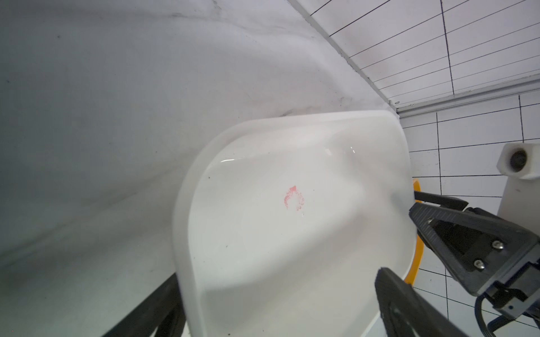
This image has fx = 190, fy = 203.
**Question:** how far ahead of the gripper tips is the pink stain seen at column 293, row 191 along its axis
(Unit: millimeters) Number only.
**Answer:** 104

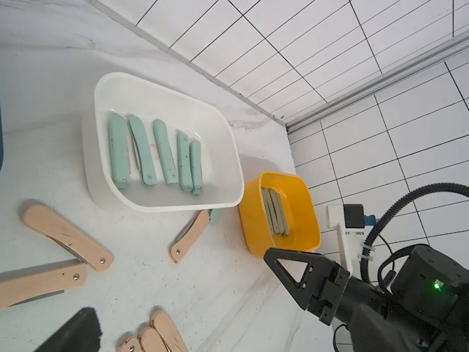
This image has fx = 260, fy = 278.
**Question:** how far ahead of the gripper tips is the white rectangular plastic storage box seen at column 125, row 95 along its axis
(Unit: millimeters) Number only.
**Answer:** 287

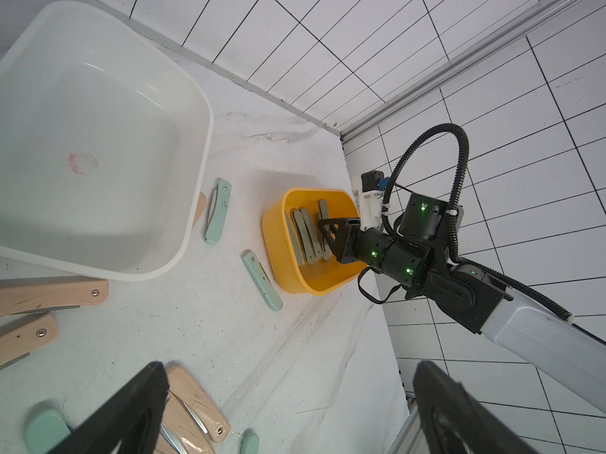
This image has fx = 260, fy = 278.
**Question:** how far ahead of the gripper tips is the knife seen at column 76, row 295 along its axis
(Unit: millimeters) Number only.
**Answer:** 113

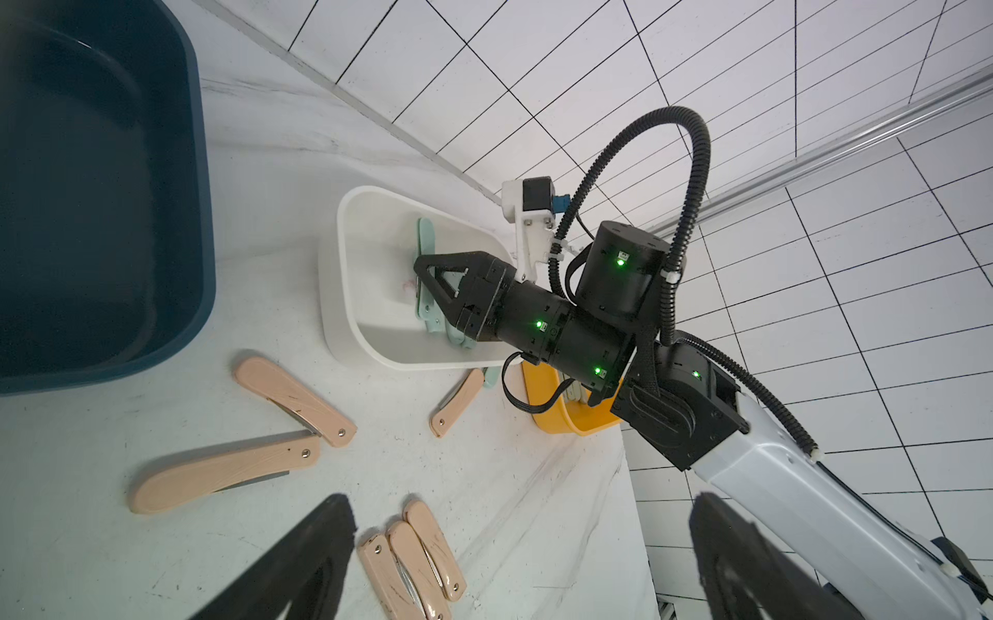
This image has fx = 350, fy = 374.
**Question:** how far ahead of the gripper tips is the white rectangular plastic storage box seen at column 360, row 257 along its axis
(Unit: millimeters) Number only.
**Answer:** 280

